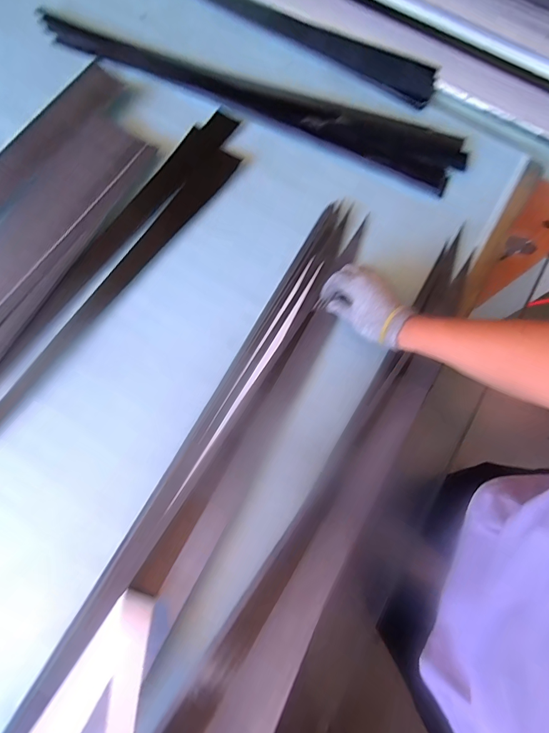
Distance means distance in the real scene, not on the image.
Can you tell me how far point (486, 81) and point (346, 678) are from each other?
5.509 ft

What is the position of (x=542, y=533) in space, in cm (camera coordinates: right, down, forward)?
(21.5, 13.4, 29.6)

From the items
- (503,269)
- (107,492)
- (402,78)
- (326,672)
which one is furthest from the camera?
(326,672)

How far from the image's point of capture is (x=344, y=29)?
70.9 centimetres

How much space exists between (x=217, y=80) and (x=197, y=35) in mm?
142

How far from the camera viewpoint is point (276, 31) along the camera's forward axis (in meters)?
0.689

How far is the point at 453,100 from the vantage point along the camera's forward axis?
66.8cm

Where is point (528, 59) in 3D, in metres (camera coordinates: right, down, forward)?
(0.389, -0.471, 0.586)

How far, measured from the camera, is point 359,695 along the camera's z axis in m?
1.235

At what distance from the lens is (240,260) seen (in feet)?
1.926

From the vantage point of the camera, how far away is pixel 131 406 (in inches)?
21.49

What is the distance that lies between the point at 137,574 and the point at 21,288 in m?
0.521

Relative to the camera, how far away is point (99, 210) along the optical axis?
2.192 feet

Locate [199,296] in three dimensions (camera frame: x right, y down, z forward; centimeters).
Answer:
(-11.4, -10.7, 57.7)

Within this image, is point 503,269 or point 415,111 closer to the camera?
point 415,111

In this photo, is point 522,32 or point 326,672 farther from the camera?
point 326,672

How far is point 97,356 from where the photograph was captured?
0.549 meters

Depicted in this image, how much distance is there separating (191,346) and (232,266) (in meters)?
0.140

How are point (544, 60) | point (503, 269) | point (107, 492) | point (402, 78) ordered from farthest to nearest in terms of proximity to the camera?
point (503, 269) → point (402, 78) → point (544, 60) → point (107, 492)

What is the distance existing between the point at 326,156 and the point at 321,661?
4.927ft

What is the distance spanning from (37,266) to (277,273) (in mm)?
433

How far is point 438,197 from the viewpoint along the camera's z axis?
2.009 ft
